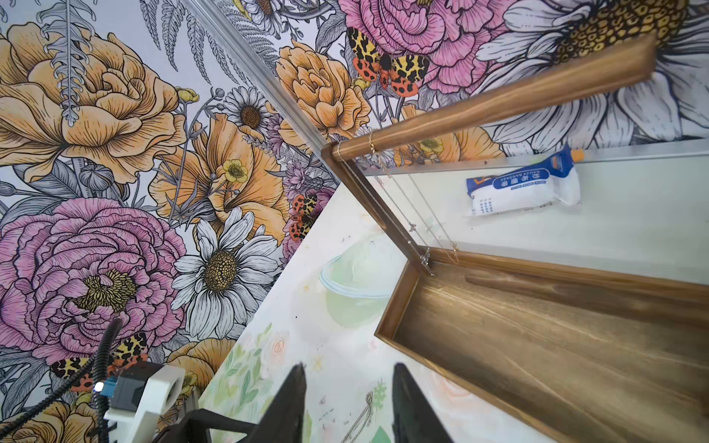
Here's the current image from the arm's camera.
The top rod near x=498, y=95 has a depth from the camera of 15.1cm.
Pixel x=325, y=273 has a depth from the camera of 57.7cm.
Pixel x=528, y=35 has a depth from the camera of 31.8cm.
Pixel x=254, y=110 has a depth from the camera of 67.9cm.
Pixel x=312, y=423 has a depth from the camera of 37.8cm.
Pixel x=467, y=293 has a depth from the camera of 34.7cm.
